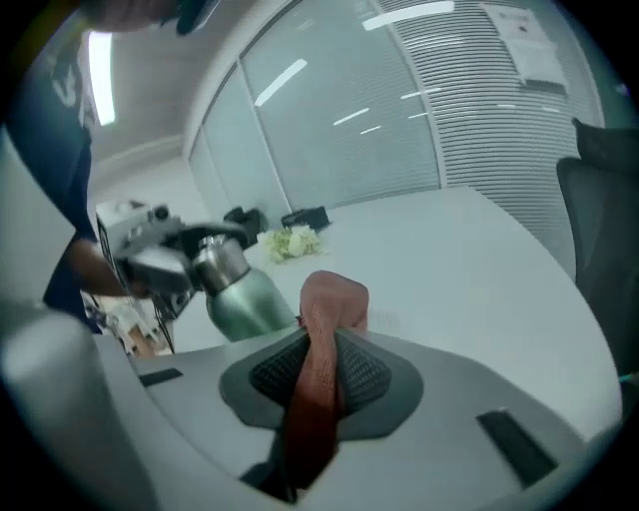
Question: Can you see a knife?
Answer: no

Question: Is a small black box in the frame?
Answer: yes

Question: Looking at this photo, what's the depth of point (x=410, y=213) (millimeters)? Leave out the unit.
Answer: 422

